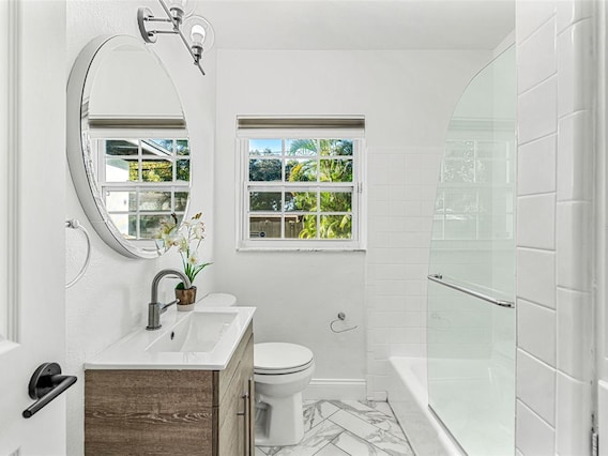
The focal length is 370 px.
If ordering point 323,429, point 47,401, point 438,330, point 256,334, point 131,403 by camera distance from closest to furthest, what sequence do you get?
1. point 47,401
2. point 131,403
3. point 438,330
4. point 323,429
5. point 256,334

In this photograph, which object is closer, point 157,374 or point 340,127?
point 157,374

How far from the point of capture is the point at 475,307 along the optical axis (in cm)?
166

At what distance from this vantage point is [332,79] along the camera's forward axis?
275cm

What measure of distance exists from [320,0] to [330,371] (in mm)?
2445

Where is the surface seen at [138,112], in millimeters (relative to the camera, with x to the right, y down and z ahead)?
(-667, -464, 1492)

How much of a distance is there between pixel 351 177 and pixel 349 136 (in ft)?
1.00

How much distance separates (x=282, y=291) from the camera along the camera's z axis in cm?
274

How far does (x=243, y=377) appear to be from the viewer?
1556mm

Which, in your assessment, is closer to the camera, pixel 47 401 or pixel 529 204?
pixel 47 401

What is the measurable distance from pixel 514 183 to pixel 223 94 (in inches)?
81.6

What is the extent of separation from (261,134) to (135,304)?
1.66 metres

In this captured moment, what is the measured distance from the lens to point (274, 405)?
2.12 metres

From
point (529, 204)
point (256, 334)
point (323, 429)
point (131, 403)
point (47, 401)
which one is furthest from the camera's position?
point (256, 334)

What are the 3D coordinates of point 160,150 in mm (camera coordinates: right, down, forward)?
(-643, -346, 1653)

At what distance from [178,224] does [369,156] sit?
1.50m

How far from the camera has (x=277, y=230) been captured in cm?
285

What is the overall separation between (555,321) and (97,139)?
1.34m

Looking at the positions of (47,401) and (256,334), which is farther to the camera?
(256,334)

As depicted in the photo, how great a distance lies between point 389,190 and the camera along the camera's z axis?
273 cm

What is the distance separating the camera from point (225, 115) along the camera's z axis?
2.75 m

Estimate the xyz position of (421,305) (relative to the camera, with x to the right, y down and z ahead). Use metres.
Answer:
(0.85, 0.57, 2.72)

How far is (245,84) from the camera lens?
9.02 feet
